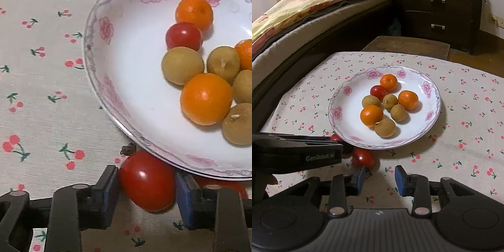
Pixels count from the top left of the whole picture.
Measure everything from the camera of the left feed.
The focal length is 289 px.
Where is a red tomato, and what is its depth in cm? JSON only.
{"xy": [148, 182], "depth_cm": 14.6}
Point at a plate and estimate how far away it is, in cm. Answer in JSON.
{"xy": [107, 94], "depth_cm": 16.6}
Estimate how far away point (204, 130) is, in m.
0.20
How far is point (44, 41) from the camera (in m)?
0.21
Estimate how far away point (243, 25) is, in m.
0.25
